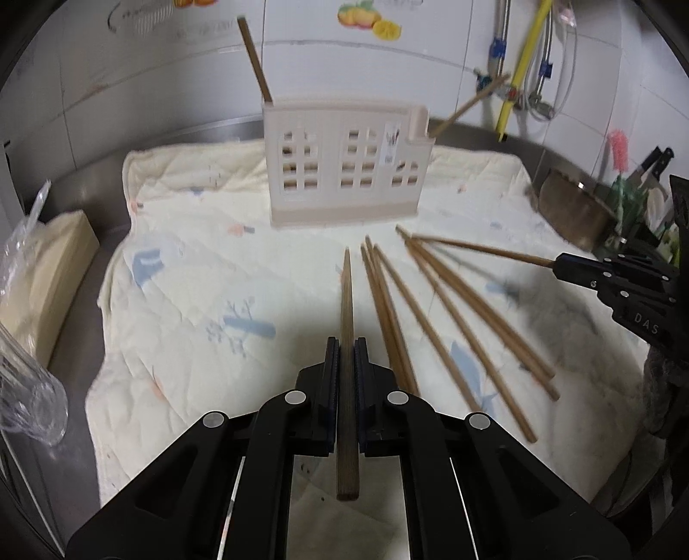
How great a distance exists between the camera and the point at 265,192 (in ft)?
1.11

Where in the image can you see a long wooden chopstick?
[346, 310]

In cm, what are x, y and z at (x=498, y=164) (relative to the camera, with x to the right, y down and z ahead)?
(31.3, -23.6, 44.7)

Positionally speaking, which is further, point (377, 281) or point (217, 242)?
point (217, 242)

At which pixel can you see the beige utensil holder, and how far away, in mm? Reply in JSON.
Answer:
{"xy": [344, 172], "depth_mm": 269}

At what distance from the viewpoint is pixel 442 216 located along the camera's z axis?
35.1 cm

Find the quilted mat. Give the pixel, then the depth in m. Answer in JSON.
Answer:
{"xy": [181, 284], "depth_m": 0.226}

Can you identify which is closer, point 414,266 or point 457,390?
point 457,390

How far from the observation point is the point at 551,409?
15.6 cm

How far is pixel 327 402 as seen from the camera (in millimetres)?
77

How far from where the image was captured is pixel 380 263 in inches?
10.63

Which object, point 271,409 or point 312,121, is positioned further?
point 312,121

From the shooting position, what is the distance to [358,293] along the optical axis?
23.9cm

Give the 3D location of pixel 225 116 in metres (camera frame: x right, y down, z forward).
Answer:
(-0.171, -0.227, 0.294)

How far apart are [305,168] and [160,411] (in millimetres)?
259

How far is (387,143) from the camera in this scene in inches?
9.99

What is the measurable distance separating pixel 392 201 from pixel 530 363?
0.24 metres

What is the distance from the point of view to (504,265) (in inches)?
11.29

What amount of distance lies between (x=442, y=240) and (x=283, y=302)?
0.20 meters

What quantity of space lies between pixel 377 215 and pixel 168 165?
284mm
